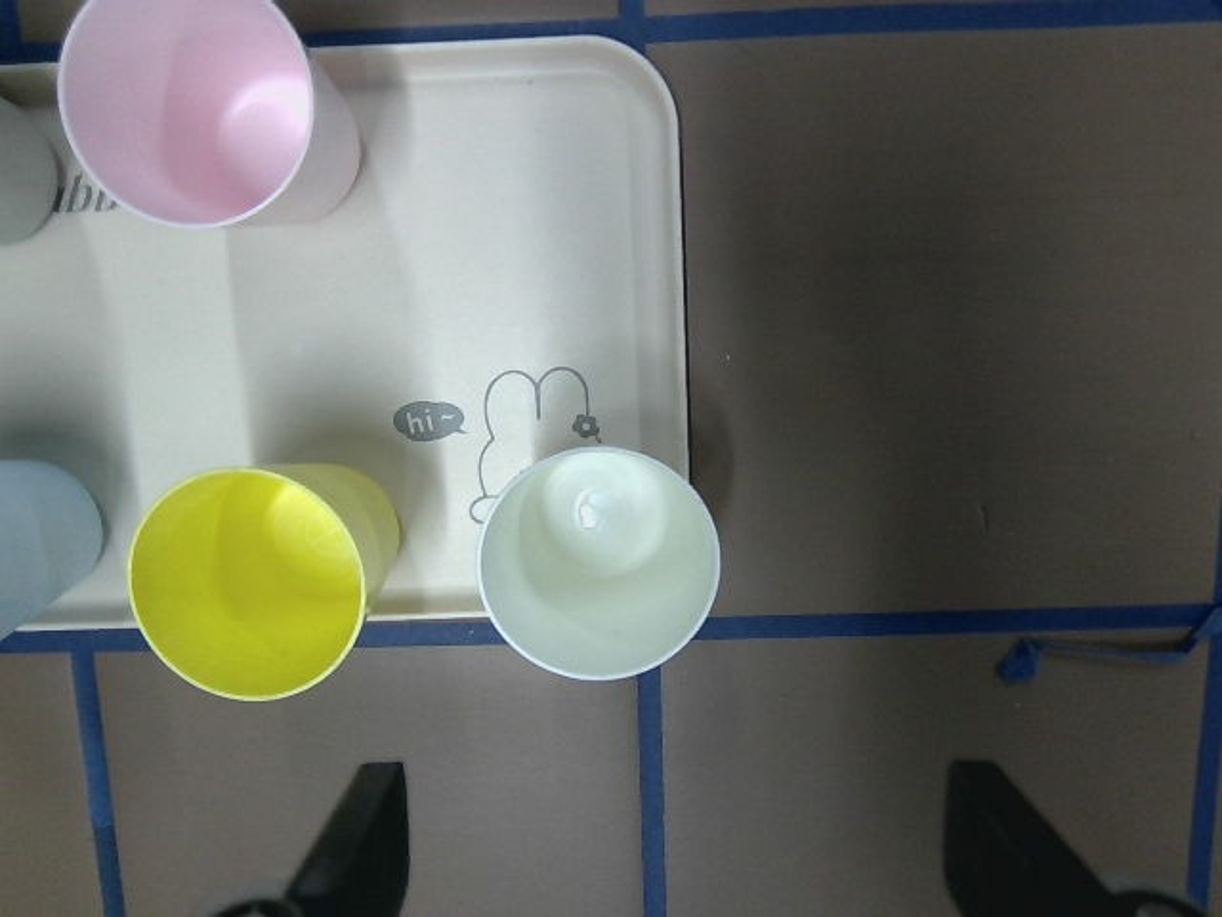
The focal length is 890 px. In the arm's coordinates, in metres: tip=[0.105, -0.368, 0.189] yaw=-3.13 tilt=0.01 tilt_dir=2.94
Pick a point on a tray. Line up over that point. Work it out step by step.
Tray: at (478, 319)
Going straight down, the gripper lands at: (646, 547)
Error right in the image ≈ -0.065 m
Error up in the image ≈ 0.093 m
Image right, in the arm's axes = (cos(yaw), sin(yaw)) = (cos(-3.13), sin(-3.13)) = (-1.000, -0.012)
Image up, in the arm's axes = (-sin(yaw), cos(yaw)) = (0.012, -1.000)
Move = error right × image right + error up × image up = -0.065 × (-1.000, -0.012) + 0.093 × (0.012, -1.000) = (0.066, -0.092) m
Target = tip + move = (0.105, -0.368) + (0.066, -0.092) = (0.171, -0.460) m
Length of the move = √(0.066² + (-0.092)²) = 0.113 m
Lined up already (within 0.02 m)? 0.113 ≥ 0.02, so no
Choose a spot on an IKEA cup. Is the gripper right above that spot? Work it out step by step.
IKEA cup: at (256, 564)
Going straight down, the gripper lands at: (646, 547)
Error right in the image ≈ -0.148 m
Error up in the image ≈ 0.003 m
Image right, in the arm's axes = (cos(yaw), sin(yaw)) = (cos(-3.13), sin(-3.13)) = (-1.000, -0.012)
Image up, in the arm's axes = (-sin(yaw), cos(yaw)) = (0.012, -1.000)
Move = error right × image right + error up × image up = -0.148 × (-1.000, -0.012) + 0.003 × (0.012, -1.000) = (0.148, -0.001) m
Target = tip + move = (0.105, -0.368) + (0.148, -0.001) = (0.253, -0.369) m
Length of the move = √(0.148² + (-0.001)²) = 0.148 m
Lined up (within 0.02 m)? 0.148 ≥ 0.02, so no
